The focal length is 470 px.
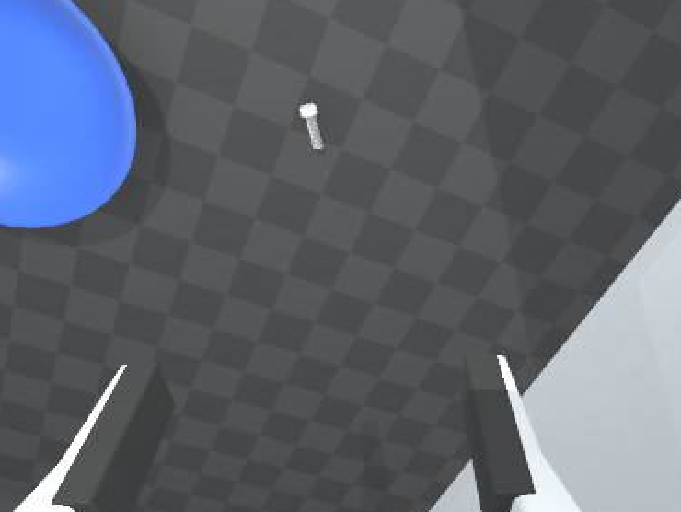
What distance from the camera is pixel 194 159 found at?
37.9 cm

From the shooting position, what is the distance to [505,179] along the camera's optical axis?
377mm

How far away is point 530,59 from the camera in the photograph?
0.323m

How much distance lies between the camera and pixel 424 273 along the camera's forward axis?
43.2 centimetres

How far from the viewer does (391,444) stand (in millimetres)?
564

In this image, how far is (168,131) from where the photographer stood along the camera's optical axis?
367mm

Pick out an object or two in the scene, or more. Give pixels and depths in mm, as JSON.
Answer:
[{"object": "bolt", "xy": [311, 124], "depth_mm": 349}]

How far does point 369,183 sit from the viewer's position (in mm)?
384

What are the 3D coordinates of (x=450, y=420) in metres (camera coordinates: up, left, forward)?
(-0.179, -0.124, 0.540)

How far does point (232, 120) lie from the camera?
360 millimetres
